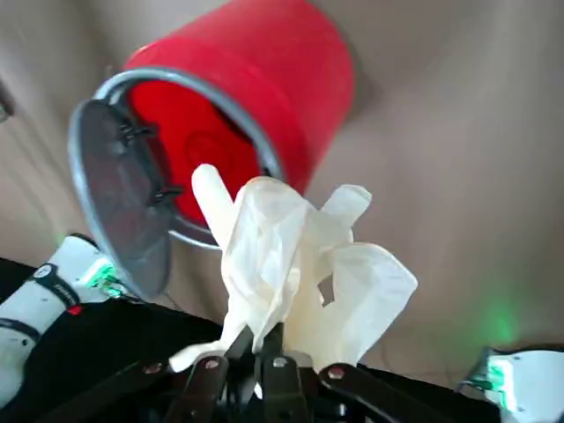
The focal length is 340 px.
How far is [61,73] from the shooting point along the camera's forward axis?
526mm

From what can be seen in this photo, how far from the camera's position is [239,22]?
26.0cm

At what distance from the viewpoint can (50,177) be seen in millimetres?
743

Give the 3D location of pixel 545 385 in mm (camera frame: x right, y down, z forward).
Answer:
(395, 261, 513)

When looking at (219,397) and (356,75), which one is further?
(356,75)

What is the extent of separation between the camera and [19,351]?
0.696 metres

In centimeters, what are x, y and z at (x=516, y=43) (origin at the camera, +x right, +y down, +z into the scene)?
(21.1, -15.3, 30.6)

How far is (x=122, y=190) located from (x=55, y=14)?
376mm

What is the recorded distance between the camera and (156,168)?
0.291 m

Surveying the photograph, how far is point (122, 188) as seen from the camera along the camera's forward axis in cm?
25.4

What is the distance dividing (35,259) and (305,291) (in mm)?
1291

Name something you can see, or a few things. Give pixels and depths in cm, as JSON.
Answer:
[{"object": "gloves", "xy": [291, 264], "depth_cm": 14.6}]

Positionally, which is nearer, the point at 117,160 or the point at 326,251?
the point at 326,251

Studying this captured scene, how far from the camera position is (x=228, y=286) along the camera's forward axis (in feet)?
0.499

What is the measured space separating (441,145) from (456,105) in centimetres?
5.0

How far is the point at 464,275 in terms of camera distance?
0.510 metres

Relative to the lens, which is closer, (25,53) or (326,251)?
(326,251)

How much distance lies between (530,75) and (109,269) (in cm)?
92.9
